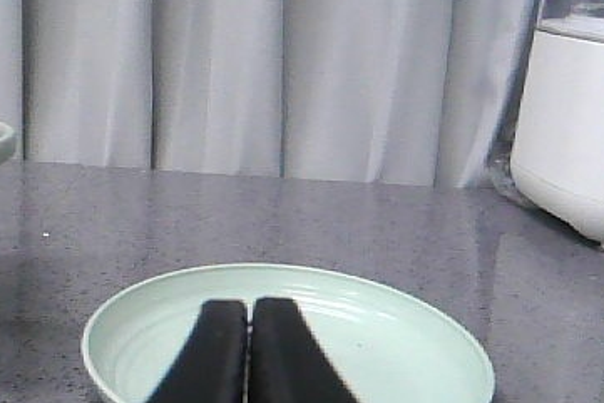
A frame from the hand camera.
For a student exercise: find the displacement, in the gripper frame, from the fingertips to the white plate seen at x=414, y=367. Tell me briefly.

85 millimeters right, 182 millimeters down and 250 millimeters forward from the fingertips.

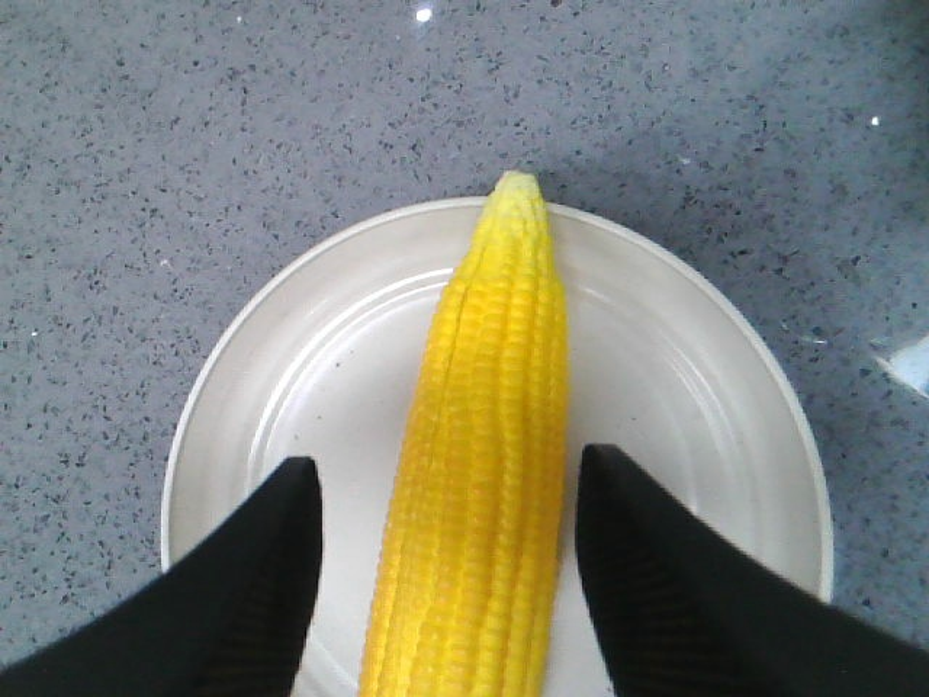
For a student exercise: find the displacement, in the gripper frame, from the fingertips to the cob seen at x=469, y=552. Tell me briefly.

6 millimeters right, 43 millimeters down and 40 millimeters forward from the fingertips.

